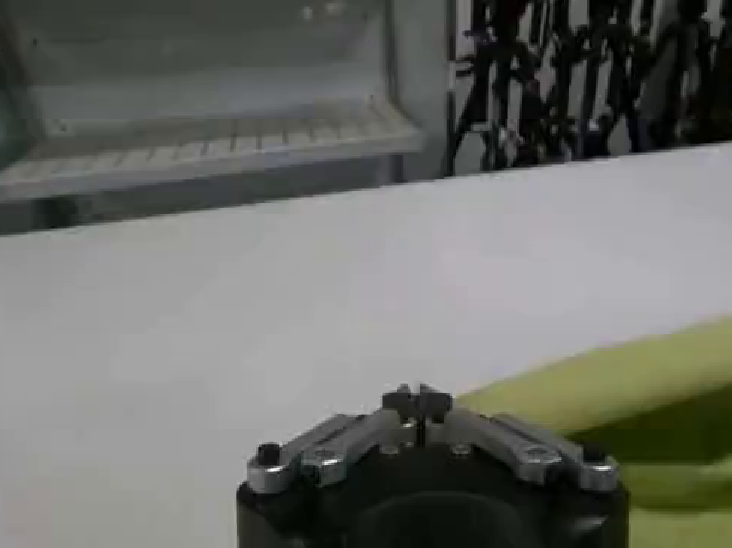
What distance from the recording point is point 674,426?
26.4 cm

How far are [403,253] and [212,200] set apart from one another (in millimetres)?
1040

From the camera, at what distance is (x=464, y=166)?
144.4 centimetres

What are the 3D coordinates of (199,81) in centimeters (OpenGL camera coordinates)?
(-43.0, 49.9, -129.2)

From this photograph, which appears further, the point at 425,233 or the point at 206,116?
the point at 206,116

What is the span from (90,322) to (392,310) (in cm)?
25.0

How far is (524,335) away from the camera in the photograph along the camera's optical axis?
35.7 cm

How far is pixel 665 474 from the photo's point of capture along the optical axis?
0.796ft

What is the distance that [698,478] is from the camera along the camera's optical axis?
239mm

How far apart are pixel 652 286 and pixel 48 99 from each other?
1395 mm

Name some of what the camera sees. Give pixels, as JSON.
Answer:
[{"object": "shirt", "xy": [685, 387]}]

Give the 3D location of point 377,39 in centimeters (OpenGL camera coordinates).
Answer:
(3.3, 62.2, -130.7)

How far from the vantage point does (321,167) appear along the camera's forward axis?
1.409 meters

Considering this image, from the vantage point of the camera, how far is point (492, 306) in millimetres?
394

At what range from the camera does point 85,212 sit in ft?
4.420

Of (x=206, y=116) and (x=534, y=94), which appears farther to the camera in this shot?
(x=206, y=116)

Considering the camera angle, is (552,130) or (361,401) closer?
(361,401)

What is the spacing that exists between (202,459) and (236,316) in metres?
0.142
